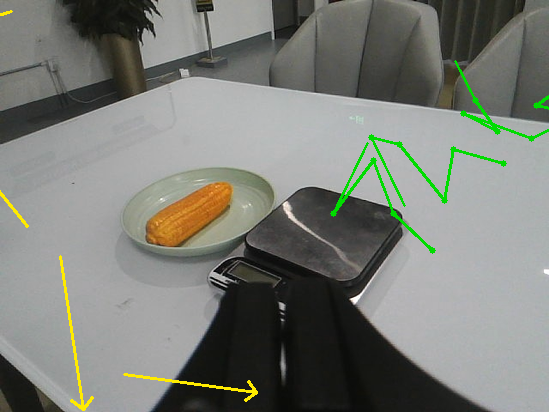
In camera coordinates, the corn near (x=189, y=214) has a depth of 506 millimeters.
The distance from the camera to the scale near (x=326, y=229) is 459 millimeters.
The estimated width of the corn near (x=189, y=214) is 44 millimeters.
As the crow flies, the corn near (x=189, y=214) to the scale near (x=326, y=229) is 166 millimeters.
